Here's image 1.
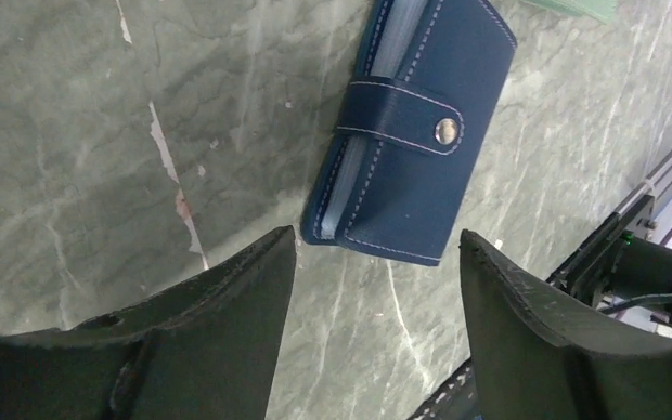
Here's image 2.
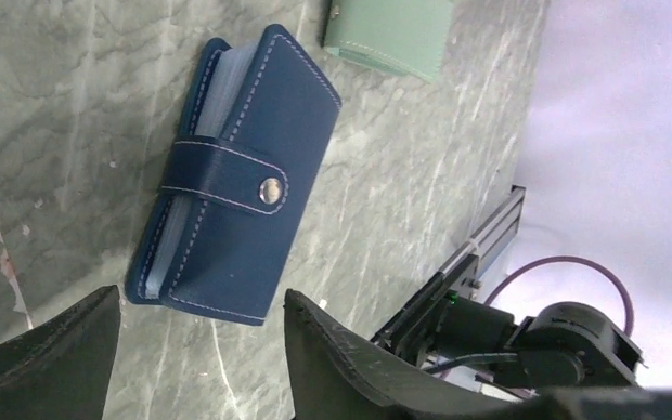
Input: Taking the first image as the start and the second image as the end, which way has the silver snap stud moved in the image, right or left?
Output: Left
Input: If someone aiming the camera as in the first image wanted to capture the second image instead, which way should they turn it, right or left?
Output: Right
